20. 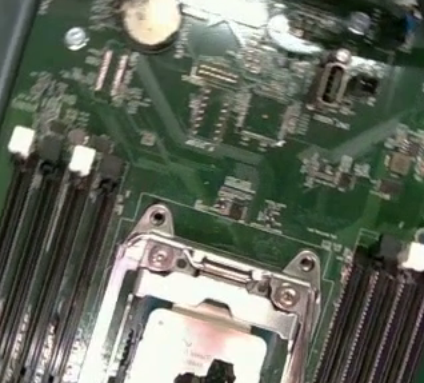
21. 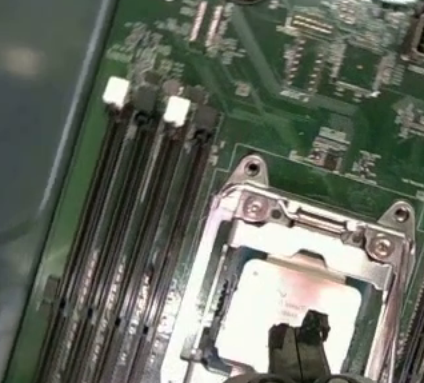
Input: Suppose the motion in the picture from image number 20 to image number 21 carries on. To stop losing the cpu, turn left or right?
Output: Right.
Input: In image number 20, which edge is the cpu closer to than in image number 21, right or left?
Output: Left.
